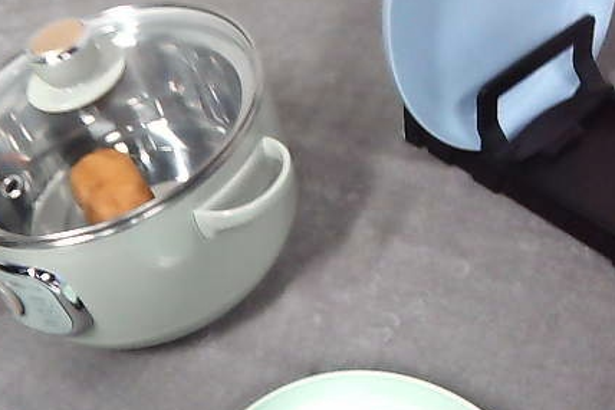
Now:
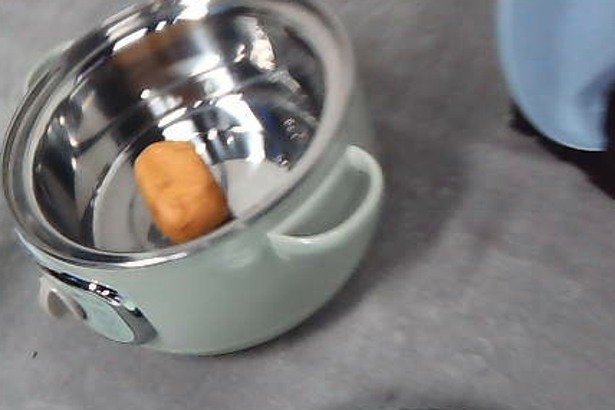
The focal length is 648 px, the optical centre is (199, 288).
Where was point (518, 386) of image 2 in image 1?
[424, 350]
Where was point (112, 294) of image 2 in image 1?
[51, 278]
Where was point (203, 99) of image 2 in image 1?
[135, 125]
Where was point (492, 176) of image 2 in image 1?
[391, 181]
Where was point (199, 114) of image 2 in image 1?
[132, 137]
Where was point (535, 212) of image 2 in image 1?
[429, 207]
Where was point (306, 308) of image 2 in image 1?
[233, 294]
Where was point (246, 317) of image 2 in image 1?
[177, 299]
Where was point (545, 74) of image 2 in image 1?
[425, 83]
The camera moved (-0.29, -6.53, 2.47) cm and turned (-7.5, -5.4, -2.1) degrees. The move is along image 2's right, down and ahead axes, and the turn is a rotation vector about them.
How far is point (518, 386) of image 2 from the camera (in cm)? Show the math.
Match in image 1: (424, 350)
Lens distortion: small
With the camera's turn undone = (424, 350) rotated by (7.5, 5.4, 2.1) degrees = (493, 275)
Shift in y = 275 - 386 = -111 px
Pixels from centre = 275 - 288 = -13 px
Depth = (focal length * move down - pixels from centre * move ahead) / shift = (648 * (-6.53) - (-13) * 2.47) / (-111) = (-4231.44 - (-32.11)) / (-111) = -4199.33 / (-111) = 37.8 cm
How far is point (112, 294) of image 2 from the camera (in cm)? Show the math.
Match in image 1: (51, 278)
Lens distortion: small
With the camera's turn undone = (51, 278) rotated by (7.5, 5.4, 2.1) degrees = (115, 189)
Shift in y = 189 - 294 = -105 px
Pixels from centre = 189 - 288 = -99 px
Depth = (focal length * move down - pixels from centre * move ahead) / shift = (648 * (-6.53) - (-99) * 2.47) / (-105) = (-4231.44 - (-244.53)) / (-105) = -3986.91 / (-105) = 38.0 cm
